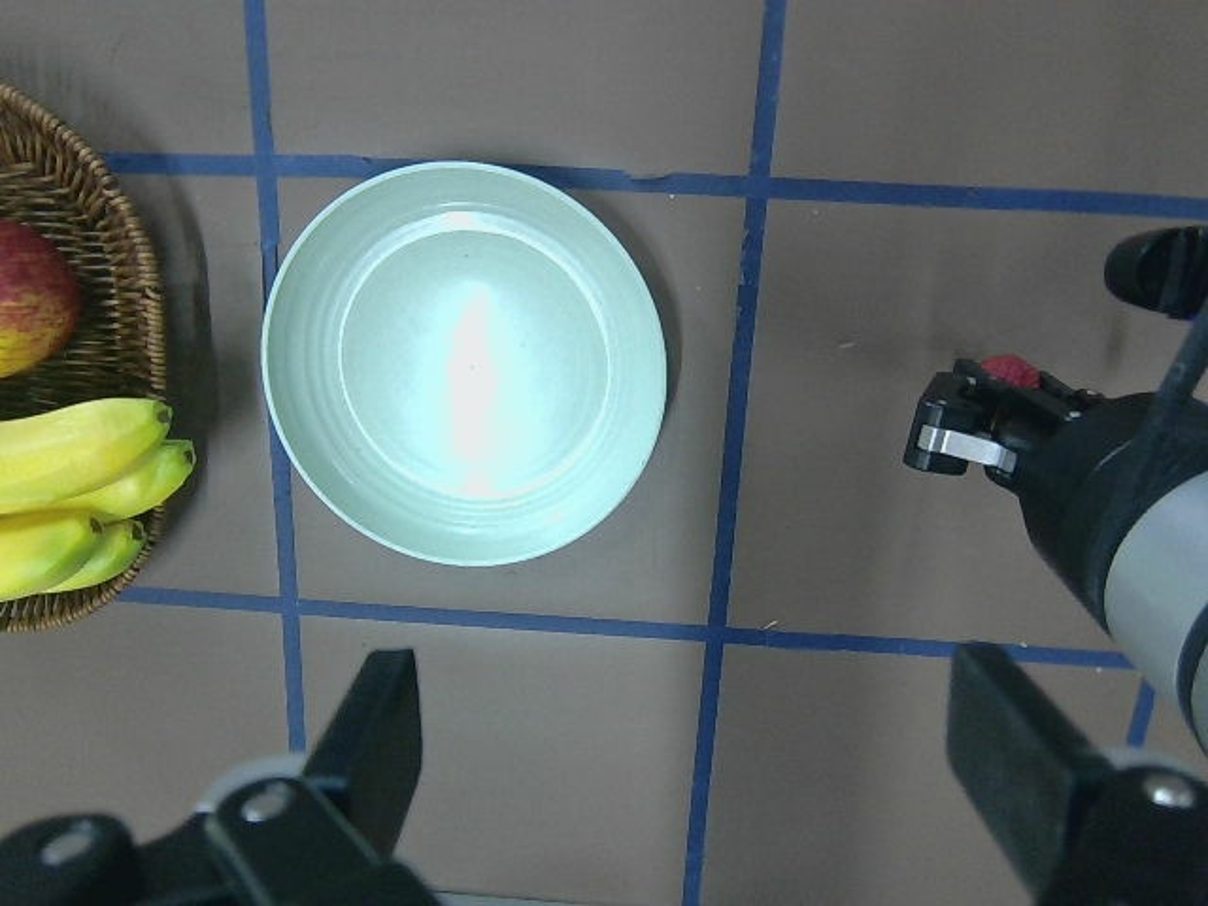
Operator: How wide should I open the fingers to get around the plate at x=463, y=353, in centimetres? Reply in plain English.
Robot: The real width of the plate at x=463, y=353 is roughly 19.7 centimetres.
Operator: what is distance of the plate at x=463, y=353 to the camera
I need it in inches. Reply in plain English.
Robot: The distance between the lens and the plate at x=463, y=353 is 17.6 inches.
